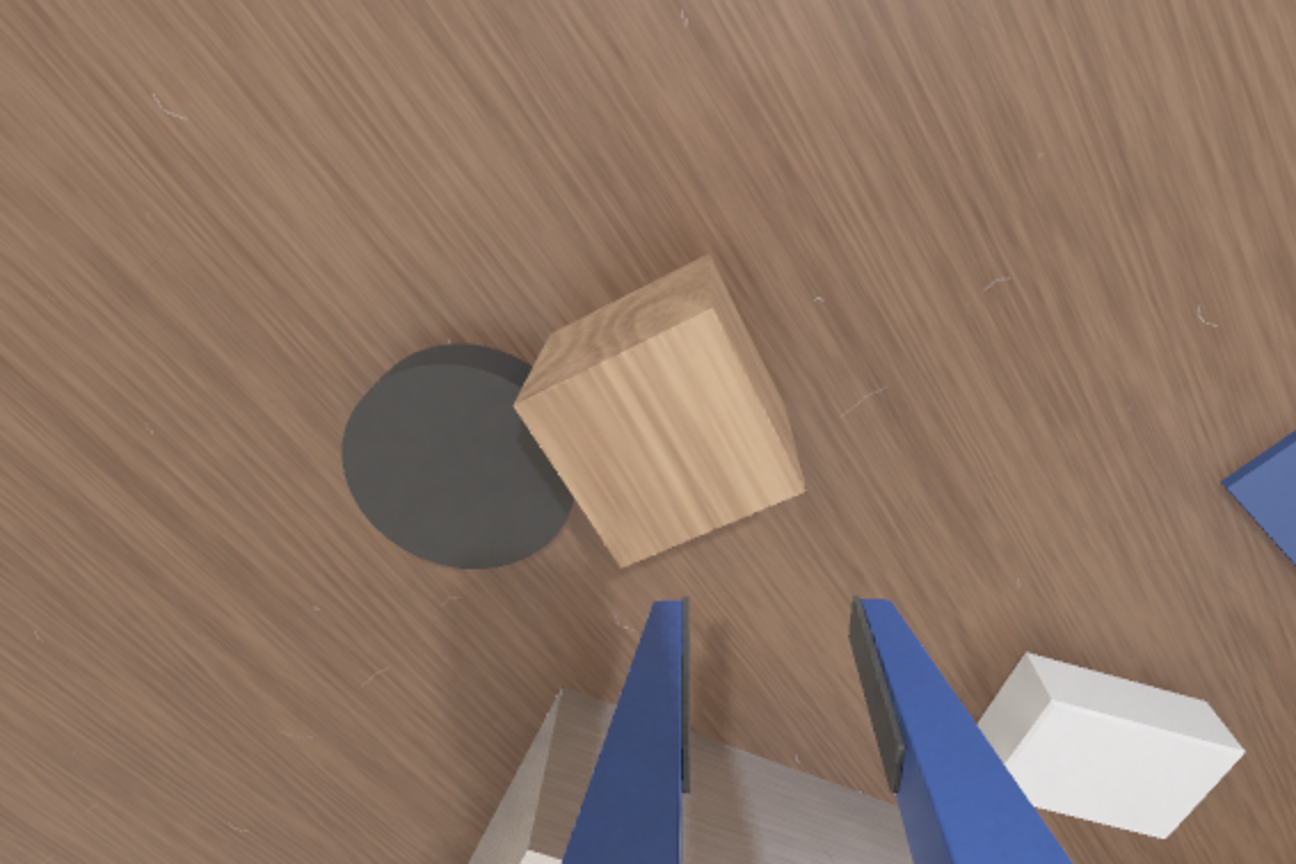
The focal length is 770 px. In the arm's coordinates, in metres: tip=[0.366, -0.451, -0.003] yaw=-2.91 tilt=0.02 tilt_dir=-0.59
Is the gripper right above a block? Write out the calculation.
Block: pixel (661, 414)
Going straight down, the gripper lands at: (746, 438)
Offset right in the image ≈ -0.016 m
Offset up in the image ≈ 0.005 m
Image right, in the arm's axes = (cos(yaw), sin(yaw)) = (cos(-2.91), sin(-2.91)) = (-0.973, -0.230)
Image up, in the arm's axes = (-sin(yaw), cos(yaw)) = (0.230, -0.973)
Move = offset right · image right + offset up · image up = -0.016 · (-0.973, -0.230) + 0.005 · (0.230, -0.973) = (0.017, -0.001) m
Target = tip + move = (0.366, -0.451) + (0.017, -0.001) = (0.383, -0.452) m
Length of the move = √(0.017² + (-0.001)²) = 0.017 m
Lined up (within 0.02 m)? 0.017 < 0.02, so yes
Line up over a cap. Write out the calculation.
Cap: pixel (453, 460)
Going straight down, the gripper lands at: (746, 438)
Offset right in the image ≈ -0.070 m
Offset up in the image ≈ -0.021 m
Image right, in the arm's axes = (cos(yaw), sin(yaw)) = (cos(-2.91), sin(-2.91)) = (-0.973, -0.230)
Image up, in the arm's axes = (-sin(yaw), cos(yaw)) = (0.230, -0.973)
Move = offset right · image right + offset up · image up = -0.070 · (-0.973, -0.230) + (-0.021) · (0.230, -0.973) = (0.063, 0.037) m
Target = tip + move = (0.366, -0.451) + (0.063, 0.037) = (0.429, -0.414) m
Length of the move = √(0.063² + 0.037²) = 0.073 m
Lined up before the move (within 0.02 m)? 0.073 ≥ 0.02, so no
